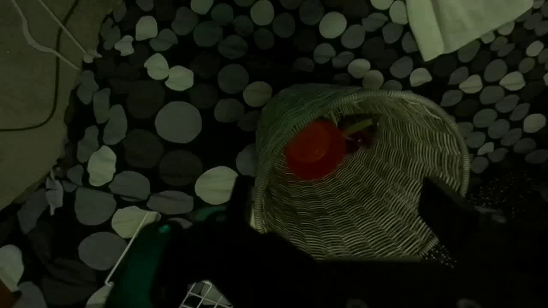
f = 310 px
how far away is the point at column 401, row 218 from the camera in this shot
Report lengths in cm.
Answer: around 47.9 cm
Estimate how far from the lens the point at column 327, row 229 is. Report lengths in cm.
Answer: around 52.1 cm
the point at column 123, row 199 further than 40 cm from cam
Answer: yes
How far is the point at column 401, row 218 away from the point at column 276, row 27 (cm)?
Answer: around 37.6 cm
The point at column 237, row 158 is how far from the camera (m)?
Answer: around 0.623 m
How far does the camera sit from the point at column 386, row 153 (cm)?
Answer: around 53.9 cm
